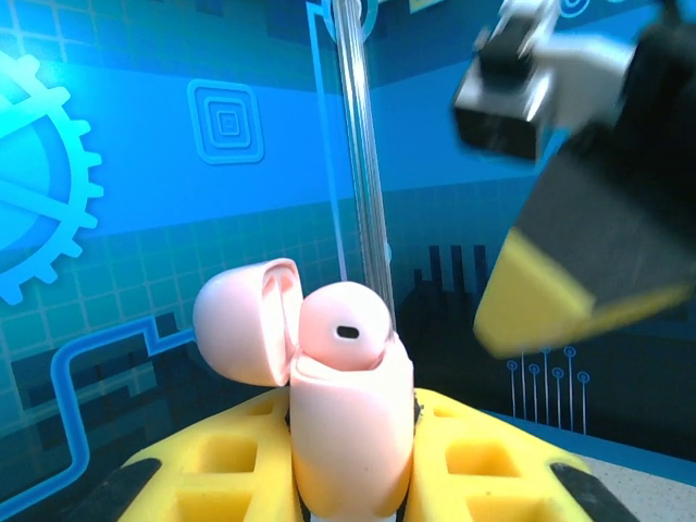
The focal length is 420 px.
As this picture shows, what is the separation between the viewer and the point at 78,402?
1.532 ft

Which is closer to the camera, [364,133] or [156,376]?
[156,376]

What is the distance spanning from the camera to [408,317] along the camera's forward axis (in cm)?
83.9

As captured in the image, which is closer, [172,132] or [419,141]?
[172,132]

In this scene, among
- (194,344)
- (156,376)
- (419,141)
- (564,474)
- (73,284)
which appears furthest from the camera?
(419,141)

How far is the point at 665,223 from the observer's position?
126 mm

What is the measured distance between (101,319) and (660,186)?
1.737ft

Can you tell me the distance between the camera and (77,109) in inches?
18.37

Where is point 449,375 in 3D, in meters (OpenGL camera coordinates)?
(0.194, -0.220, -0.807)

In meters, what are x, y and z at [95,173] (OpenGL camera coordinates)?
(-0.289, 0.099, -0.480)

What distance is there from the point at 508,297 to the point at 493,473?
0.278 ft

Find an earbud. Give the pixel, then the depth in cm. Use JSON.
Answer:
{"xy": [346, 330], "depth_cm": 6.7}

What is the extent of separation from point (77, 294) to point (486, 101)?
18.58 inches

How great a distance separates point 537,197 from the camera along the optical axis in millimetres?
141

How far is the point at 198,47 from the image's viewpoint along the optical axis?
1.881 feet

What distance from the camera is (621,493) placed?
1.732ft

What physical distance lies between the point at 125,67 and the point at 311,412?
57.2 centimetres

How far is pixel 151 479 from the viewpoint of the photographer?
5.9 cm
